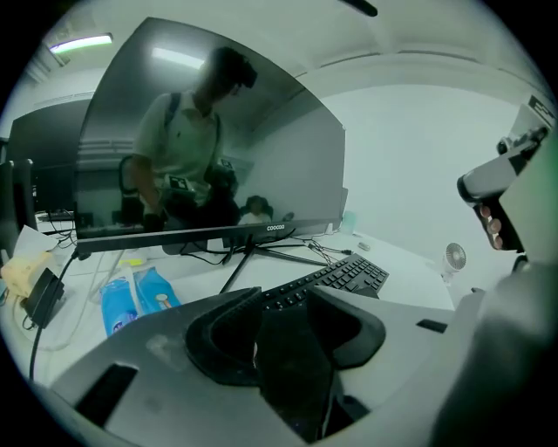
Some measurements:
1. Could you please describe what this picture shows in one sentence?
A wide-angle view of a white desk shows a large dark monitor with a person reflected in its screen, a black keyboard, two blue items and some cables, with part of a gripper in the foreground.
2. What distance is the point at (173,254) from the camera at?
about 24.6 cm
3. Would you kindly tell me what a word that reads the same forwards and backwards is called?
It is called a palindrome.
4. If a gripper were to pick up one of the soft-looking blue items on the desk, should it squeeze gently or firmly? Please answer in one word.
Gently
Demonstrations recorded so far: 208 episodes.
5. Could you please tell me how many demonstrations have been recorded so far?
So far, 208 episodes have been recorded.
